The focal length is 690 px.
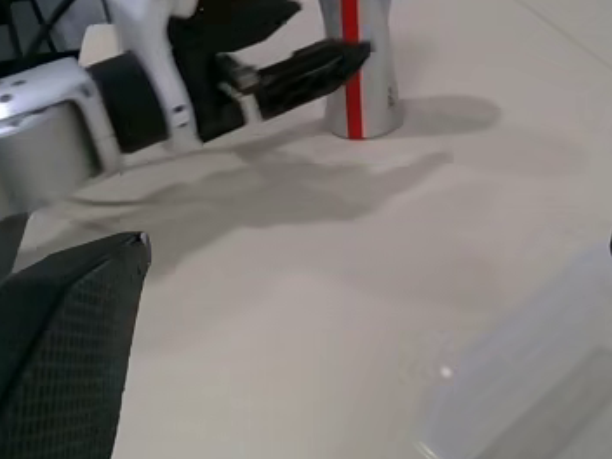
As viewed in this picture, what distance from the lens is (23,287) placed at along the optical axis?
0.251 feet

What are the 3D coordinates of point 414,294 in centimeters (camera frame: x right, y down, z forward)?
(5.3, 3.1, 33.1)

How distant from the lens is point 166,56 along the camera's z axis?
0.32 m

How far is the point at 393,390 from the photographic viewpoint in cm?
28.6

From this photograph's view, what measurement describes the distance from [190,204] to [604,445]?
0.26m

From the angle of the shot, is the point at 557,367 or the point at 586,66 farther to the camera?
the point at 586,66

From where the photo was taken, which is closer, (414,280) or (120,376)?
(120,376)

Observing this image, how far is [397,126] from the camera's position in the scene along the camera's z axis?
18.19 inches

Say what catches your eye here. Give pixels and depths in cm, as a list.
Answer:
- box [604, 451]: 25.2 cm
- jar [371, 94]: 43.4 cm

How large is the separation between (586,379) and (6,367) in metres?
0.26

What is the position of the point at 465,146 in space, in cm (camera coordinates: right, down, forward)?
(10.3, -5.3, 43.7)

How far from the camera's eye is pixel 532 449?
0.26 m

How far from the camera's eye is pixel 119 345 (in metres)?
0.09

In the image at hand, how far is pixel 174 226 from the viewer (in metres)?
0.40

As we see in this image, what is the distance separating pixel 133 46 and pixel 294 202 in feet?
0.42

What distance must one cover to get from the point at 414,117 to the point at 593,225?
15.9 cm

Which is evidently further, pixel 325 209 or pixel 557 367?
pixel 325 209

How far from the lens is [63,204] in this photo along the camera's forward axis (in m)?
0.43
